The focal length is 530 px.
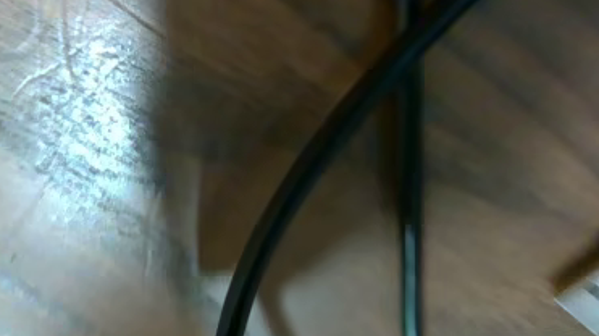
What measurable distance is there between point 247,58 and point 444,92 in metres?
0.033

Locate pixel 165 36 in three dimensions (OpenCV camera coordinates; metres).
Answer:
(-0.022, -0.021, 0.084)

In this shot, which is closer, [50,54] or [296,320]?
[50,54]

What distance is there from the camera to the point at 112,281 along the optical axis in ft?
0.341

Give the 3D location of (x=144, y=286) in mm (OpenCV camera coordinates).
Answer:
(-32, 25, 105)

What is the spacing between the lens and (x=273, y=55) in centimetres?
8.7

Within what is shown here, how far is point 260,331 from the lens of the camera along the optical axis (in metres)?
0.111

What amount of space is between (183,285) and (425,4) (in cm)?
6.8

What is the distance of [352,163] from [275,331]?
0.137 ft

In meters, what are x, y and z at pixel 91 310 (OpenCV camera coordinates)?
(-0.045, 0.031, 0.107)

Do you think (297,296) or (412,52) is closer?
(412,52)

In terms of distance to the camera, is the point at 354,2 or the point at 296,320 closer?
the point at 354,2

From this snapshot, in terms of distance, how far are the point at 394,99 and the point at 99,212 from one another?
2.28 inches

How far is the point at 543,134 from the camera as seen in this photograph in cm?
9.6

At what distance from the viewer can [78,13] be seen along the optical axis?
0.082 meters

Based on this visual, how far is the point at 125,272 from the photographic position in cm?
10.3

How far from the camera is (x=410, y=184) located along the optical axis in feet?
0.320

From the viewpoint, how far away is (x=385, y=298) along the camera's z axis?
10.9 centimetres

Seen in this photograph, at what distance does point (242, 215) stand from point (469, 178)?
4.1cm

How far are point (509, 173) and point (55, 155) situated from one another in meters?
0.082

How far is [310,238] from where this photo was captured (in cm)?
10.2
